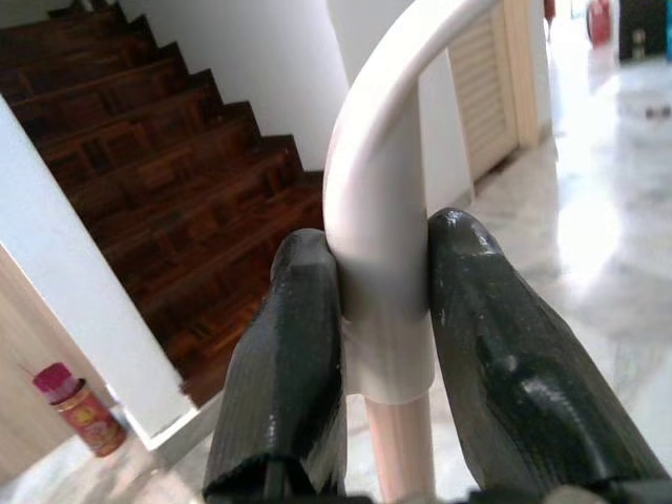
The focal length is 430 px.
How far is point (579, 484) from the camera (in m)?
0.08
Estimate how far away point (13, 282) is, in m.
1.15
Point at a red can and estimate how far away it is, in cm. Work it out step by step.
Pixel: (68, 394)
Opposite edges: (47, 367), (115, 449)
Size in the image = sqrt((115 - 47)^2 + (449 - 367)^2) = 107 px
True size: about 30.0 cm
Depth = focal length * true size / size in the image = 430 * 30.0 / 107 = 120.6 cm
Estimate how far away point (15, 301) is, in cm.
115.8
